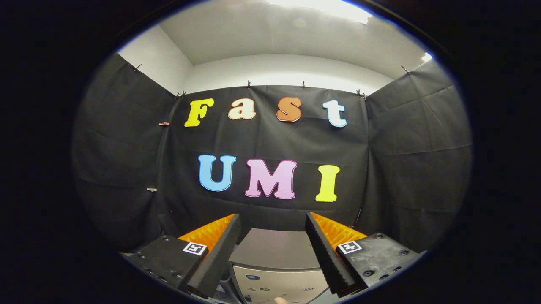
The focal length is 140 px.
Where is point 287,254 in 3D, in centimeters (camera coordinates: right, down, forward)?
(4.5, 37.2, 35.3)

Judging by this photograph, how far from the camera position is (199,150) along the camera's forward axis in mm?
1026

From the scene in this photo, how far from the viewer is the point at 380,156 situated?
81.6 centimetres

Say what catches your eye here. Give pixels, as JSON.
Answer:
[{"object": "washing machine", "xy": [274, 264]}, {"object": "paler panel", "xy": [274, 284]}, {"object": "bright ceiling light", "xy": [325, 6]}]

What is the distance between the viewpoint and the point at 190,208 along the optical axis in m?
0.918

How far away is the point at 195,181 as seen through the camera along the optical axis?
3.180 ft

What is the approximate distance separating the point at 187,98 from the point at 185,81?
2.688 ft

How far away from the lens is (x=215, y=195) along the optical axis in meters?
0.941

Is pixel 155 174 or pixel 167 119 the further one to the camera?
pixel 167 119

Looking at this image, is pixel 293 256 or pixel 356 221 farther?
pixel 356 221

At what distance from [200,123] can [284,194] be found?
3.241 ft

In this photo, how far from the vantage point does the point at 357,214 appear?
0.840 meters

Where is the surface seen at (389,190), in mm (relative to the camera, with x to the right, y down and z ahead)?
(776, 251, 661)

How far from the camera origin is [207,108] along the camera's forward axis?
3.668 ft

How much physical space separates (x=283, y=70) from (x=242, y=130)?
103.4cm

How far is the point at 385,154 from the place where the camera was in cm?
76.8

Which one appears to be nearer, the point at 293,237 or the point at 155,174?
the point at 293,237

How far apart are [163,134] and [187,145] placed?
402 mm
